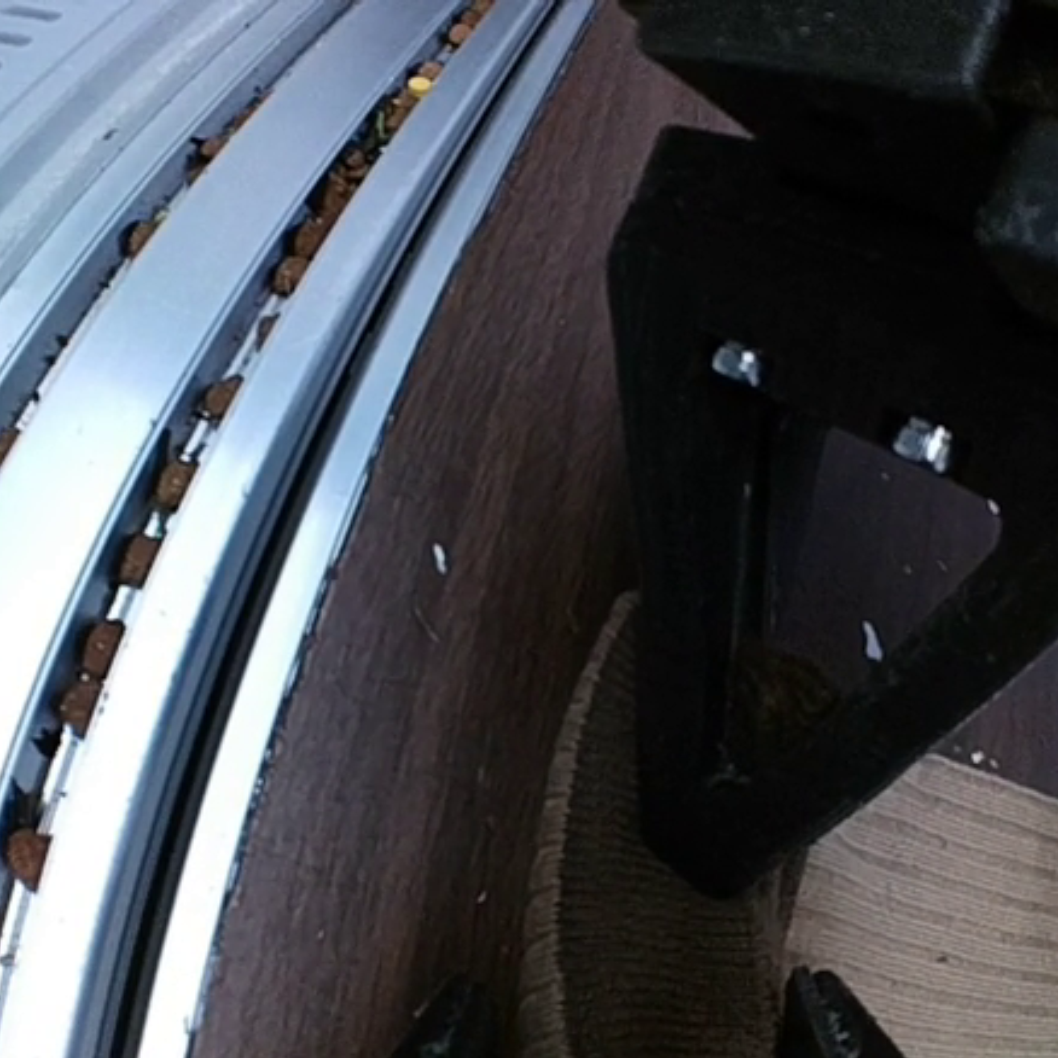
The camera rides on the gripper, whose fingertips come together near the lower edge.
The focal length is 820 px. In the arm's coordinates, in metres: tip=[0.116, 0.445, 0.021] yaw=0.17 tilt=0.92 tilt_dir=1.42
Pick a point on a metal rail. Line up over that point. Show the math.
Metal rail: pixel (134, 532)
Going straight down, the gripper lands at: (640, 1014)
Offset right in the image ≈ -0.074 m
Offset up in the image ≈ 0.061 m
Image right, in the arm's axes = (cos(yaw), sin(yaw)) = (cos(0.17), sin(0.17)) = (0.986, 0.169)
Image up, in the arm's axes = (-sin(yaw), cos(yaw)) = (-0.169, 0.986)
Move = offset right × image right + offset up × image up = -0.074 × (0.986, 0.169) + 0.061 × (-0.169, 0.986) = (-0.083, 0.048) m
Target = tip + move = (0.116, 0.445) + (-0.083, 0.048) = (0.033, 0.493) m
Distance to move = √((-0.083)² + 0.048²) = 0.096 m
Lined up to begin with (within 0.02 m)? 0.096 ≥ 0.02, so no
